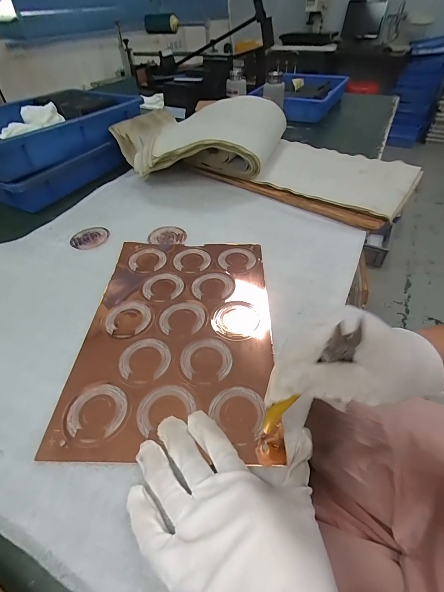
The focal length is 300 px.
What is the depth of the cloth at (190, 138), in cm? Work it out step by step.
Endpoints: (110, 132), (284, 132)
Actual size ≈ 37.9 cm
Apparent size = 284 - 110 = 174 px
Distance from the camera = focal length * actual size / apparent size = 300 * 37.9 / 174 = 65.3 cm
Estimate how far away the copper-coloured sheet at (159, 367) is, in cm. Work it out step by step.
Endpoints: (34, 458), (285, 458)
Actual size ≈ 29.4 cm
Apparent size = 285 - 34 = 251 px
Distance from the camera = focal length * actual size / apparent size = 300 * 29.4 / 251 = 35.1 cm
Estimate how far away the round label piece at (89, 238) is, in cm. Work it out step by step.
Endpoints: (69, 244), (109, 232)
Actual size ≈ 6.8 cm
Apparent size = sqrt((109 - 69)^2 + (244 - 232)^2) = 42 px
Distance from the camera = focal length * actual size / apparent size = 300 * 6.8 / 42 = 48.6 cm
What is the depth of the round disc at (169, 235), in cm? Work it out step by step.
Endpoints: (148, 236), (186, 235)
Actual size ≈ 6.3 cm
Apparent size = sqrt((186 - 148)^2 + (236 - 235)^2) = 38 px
Distance from the camera = focal length * actual size / apparent size = 300 * 6.3 / 38 = 49.7 cm
